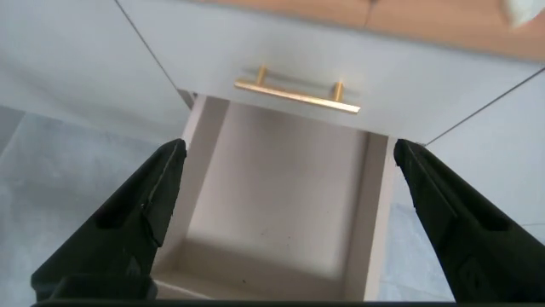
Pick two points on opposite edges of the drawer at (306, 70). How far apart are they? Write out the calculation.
True span ≈ 40.7 cm
Edges: (145, 40), (486, 104)
Span in pixels = √((486 - 145)² + (104 - 40)²) = 347 px
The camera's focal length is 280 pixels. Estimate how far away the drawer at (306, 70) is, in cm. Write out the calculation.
Depth = focal length × true span / span in pixels = 280 × 40.7 / 347 = 32.8 cm
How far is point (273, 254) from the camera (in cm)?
54.5
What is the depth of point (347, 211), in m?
0.567
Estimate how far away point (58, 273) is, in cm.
6.2
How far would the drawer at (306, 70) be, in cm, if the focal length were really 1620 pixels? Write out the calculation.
Depth = focal length × true span / span in pixels = 1620 × 40.7 / 347 = 190.0 cm
